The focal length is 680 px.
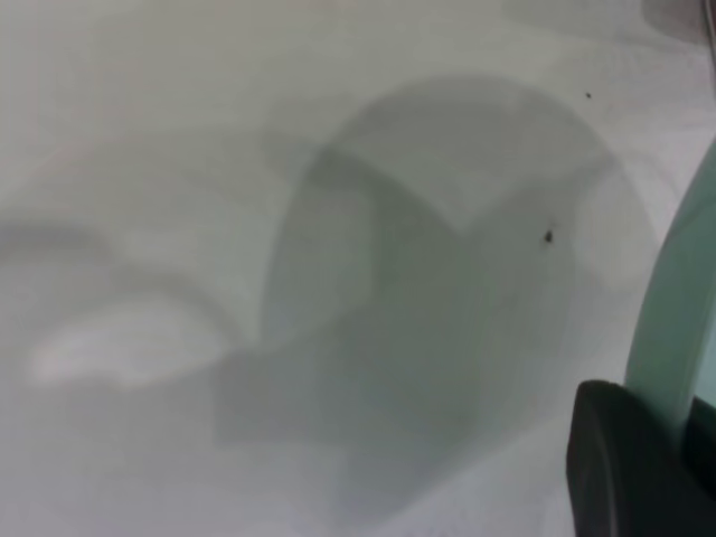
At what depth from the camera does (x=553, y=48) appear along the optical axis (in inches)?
10.52

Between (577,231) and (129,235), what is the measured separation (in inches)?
6.81

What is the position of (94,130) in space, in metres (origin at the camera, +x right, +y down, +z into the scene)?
(-0.068, -0.037, 0.174)

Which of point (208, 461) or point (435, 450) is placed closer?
point (208, 461)

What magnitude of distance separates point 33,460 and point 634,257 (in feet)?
0.77

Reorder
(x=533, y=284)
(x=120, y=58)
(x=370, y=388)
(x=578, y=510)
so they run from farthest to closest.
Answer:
1. (x=533, y=284)
2. (x=370, y=388)
3. (x=120, y=58)
4. (x=578, y=510)

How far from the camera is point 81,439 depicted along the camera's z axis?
17.1 cm

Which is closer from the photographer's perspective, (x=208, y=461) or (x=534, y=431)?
(x=208, y=461)

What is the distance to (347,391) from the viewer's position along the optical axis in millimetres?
213

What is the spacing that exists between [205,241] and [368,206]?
0.05m

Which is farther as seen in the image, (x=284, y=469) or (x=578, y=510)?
(x=284, y=469)

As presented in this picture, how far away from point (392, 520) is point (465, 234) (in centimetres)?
9.9

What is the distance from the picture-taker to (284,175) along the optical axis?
7.88 inches

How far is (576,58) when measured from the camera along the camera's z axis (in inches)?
10.79

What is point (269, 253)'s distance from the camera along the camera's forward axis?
200mm

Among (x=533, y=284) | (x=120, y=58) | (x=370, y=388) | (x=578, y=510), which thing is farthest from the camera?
(x=533, y=284)

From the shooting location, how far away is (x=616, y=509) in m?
0.09

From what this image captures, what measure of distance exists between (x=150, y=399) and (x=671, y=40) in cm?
26.9

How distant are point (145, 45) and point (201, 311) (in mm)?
72

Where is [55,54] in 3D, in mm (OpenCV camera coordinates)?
(-76, -54, 169)

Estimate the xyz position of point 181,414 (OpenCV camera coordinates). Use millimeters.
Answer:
(-49, 37, 185)

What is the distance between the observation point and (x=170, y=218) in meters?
0.18

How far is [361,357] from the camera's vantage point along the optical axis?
216mm
